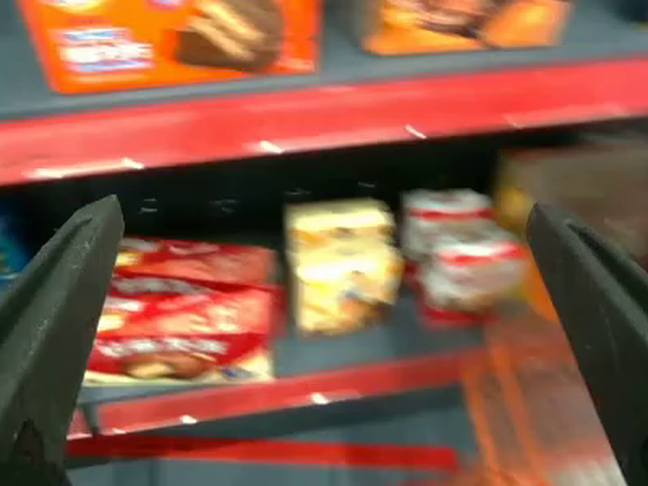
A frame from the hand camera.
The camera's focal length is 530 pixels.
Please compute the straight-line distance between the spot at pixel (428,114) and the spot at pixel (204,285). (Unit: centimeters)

32.3

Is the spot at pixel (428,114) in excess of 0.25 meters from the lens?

yep

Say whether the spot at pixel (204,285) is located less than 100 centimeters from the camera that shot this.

yep

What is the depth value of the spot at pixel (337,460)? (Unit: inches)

35.4

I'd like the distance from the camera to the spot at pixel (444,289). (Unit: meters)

0.648

